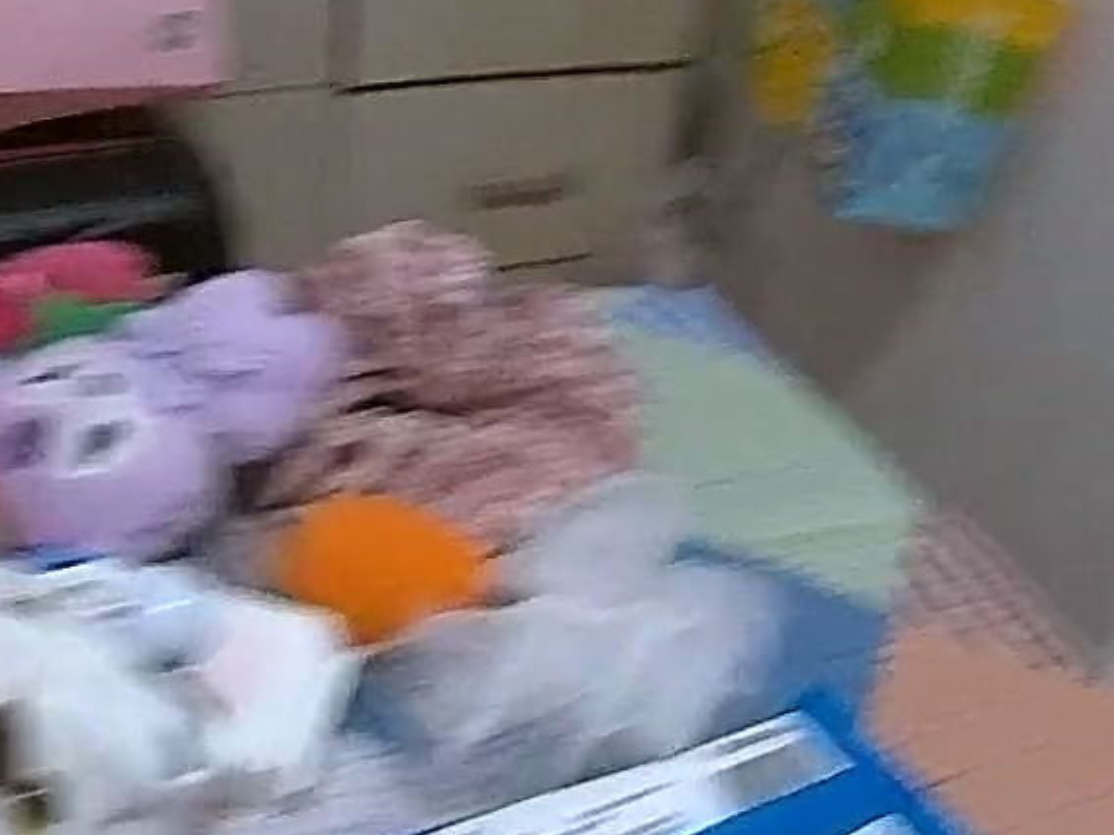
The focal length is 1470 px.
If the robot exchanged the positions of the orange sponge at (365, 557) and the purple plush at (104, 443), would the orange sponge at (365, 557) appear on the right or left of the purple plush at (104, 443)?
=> Left
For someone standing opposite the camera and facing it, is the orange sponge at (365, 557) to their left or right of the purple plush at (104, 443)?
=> Left
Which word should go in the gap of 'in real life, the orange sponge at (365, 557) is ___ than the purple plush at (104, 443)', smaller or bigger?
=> Smaller
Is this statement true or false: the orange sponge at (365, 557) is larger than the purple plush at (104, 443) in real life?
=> False
